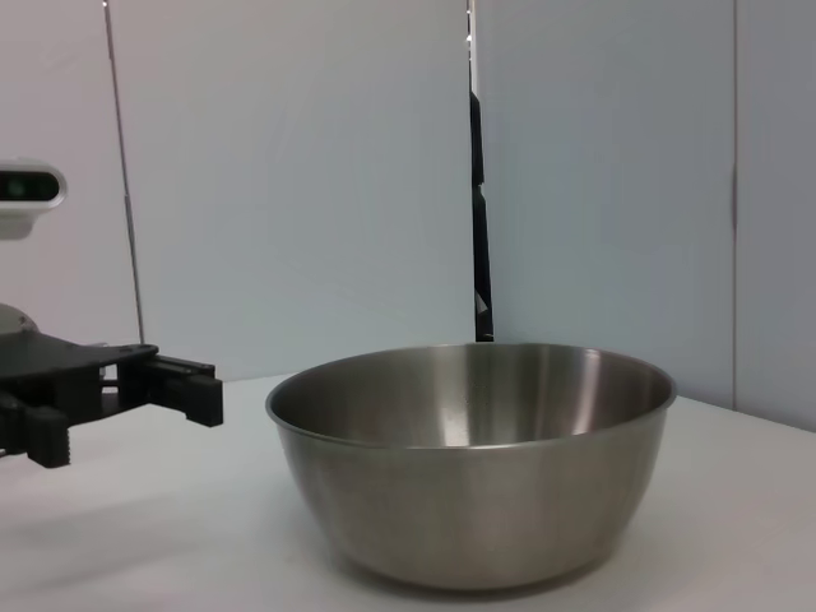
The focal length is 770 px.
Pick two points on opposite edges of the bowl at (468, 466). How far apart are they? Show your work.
Physical size ≈ 17.7 cm
Edge pixels: (294, 474), (654, 459)
Size in the image = √((654 − 294)² + (474 − 459)²) = 360 px
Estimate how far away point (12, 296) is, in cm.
74.3
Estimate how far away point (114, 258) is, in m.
0.780
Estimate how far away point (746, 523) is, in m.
0.449
